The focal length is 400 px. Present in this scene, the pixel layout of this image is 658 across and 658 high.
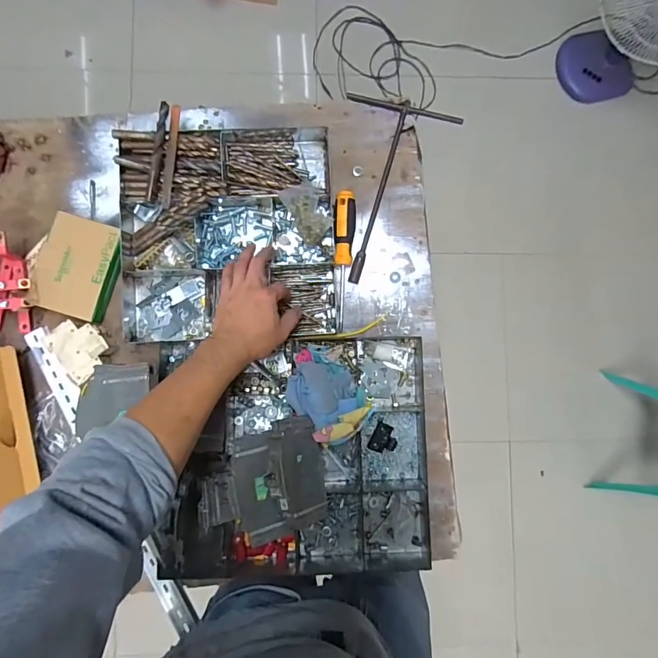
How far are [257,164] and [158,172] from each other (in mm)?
138

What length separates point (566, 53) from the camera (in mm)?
1257

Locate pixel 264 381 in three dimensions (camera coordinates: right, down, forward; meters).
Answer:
(-0.094, 0.076, 0.574)

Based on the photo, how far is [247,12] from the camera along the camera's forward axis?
51.47 inches

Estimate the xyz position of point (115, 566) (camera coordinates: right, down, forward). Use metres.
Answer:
(-0.136, 0.152, 0.253)

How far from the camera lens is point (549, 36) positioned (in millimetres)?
1271

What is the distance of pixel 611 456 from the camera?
50.13 inches

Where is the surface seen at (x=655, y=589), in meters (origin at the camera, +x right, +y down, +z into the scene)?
(1.281, 1.022, 1.559)

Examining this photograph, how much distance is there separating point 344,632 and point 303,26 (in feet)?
5.217

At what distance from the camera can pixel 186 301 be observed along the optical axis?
0.582 metres

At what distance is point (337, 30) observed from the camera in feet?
4.270

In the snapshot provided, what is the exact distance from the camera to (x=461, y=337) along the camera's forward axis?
142.3 centimetres

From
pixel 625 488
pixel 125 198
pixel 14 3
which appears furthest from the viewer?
pixel 14 3

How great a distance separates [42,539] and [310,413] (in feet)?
1.031

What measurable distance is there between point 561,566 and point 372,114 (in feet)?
6.756

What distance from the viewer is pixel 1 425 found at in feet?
1.765

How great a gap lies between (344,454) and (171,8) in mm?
1476

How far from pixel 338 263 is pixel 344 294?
0.155ft

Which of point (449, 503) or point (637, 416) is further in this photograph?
point (637, 416)

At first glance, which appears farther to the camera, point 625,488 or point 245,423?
point 625,488

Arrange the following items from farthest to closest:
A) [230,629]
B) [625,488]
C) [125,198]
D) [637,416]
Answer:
[637,416]
[625,488]
[125,198]
[230,629]

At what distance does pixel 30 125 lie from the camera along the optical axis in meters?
0.607

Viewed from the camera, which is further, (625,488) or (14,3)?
(14,3)
